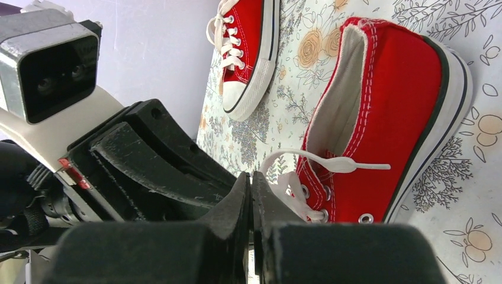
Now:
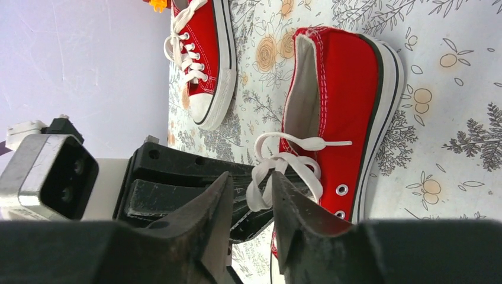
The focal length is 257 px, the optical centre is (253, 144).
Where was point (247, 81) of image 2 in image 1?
[285, 76]
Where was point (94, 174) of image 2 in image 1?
moved
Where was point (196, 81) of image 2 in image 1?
[232, 68]
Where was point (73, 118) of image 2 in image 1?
[116, 86]
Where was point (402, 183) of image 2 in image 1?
[440, 226]
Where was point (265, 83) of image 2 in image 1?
[303, 80]
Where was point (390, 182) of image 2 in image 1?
[424, 221]
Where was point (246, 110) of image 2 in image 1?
[278, 107]
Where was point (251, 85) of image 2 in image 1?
[288, 81]
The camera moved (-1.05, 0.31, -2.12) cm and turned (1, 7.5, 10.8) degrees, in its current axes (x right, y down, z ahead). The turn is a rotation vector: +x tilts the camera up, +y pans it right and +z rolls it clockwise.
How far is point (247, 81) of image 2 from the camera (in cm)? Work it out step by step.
Match in image 1: (285, 76)
Lens distortion: small
With the camera's turn undone = (285, 76) rotated by (-1, -7.5, -10.8) degrees = (239, 79)
Disparity in x = 239 - 247 = -8 px, too small to triangulate
Depth by eye: about 33.5 cm
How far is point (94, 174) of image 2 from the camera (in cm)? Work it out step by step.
Match in image 1: it moved, so can't triangulate
Depth by eye: about 16.8 cm
